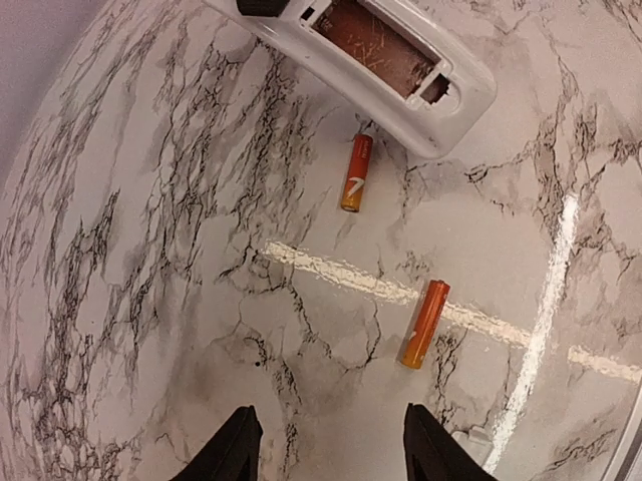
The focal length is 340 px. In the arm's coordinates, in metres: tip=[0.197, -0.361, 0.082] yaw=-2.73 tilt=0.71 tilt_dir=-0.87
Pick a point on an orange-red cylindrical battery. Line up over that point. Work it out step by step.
Orange-red cylindrical battery: pixel (437, 290)
Where the gripper would land: (366, 387)
Gap right in the picture ≈ 0.037 m
Gap up in the picture ≈ 0.047 m
Picture right, in the arm's axes = (cos(yaw), sin(yaw)) = (cos(-2.73), sin(-2.73)) = (-0.916, -0.400)
Picture up, in the arm's axes = (-sin(yaw), cos(yaw)) = (0.400, -0.916)
Move = gap right · picture right + gap up · picture up = 0.037 · (-0.916, -0.400) + 0.047 · (0.400, -0.916) = (-0.015, -0.058) m
New position = tip + move = (0.197, -0.361) + (-0.015, -0.058) = (0.182, -0.419) m
Length of the move = √((-0.015)² + (-0.058)²) = 0.060 m
Lined up to begin with (within 0.02 m)? 0.060 ≥ 0.02, so no
